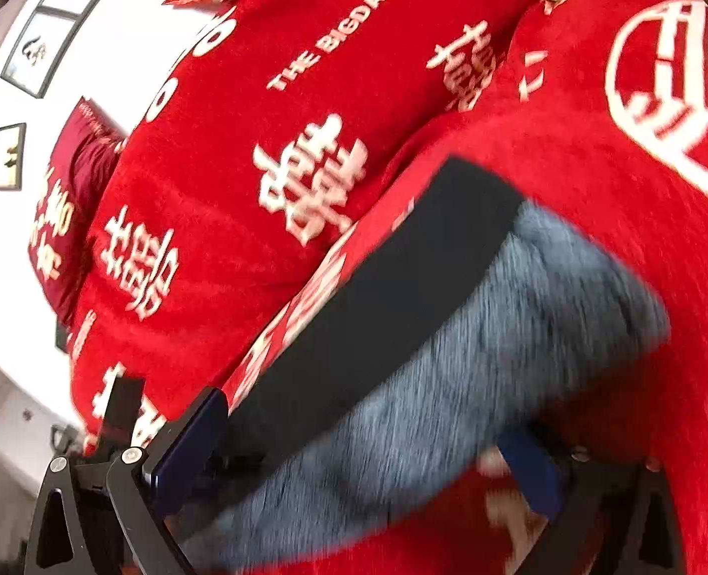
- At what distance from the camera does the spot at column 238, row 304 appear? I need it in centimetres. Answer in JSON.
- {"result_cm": 53.1}
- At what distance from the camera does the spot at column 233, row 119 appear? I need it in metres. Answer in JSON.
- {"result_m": 0.443}
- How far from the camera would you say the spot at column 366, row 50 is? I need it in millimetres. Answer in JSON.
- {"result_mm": 380}
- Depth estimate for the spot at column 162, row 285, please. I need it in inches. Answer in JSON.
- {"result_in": 22.3}
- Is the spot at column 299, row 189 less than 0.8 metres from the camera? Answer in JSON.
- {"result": true}
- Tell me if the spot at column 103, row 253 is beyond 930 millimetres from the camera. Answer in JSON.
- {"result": false}
